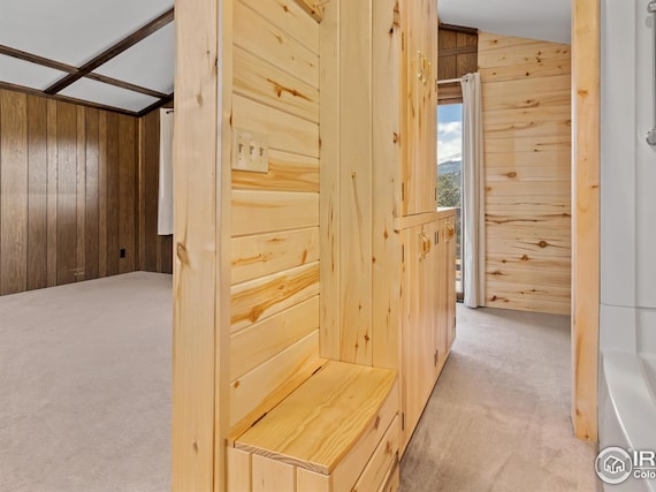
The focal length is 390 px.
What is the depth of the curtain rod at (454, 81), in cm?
383.4
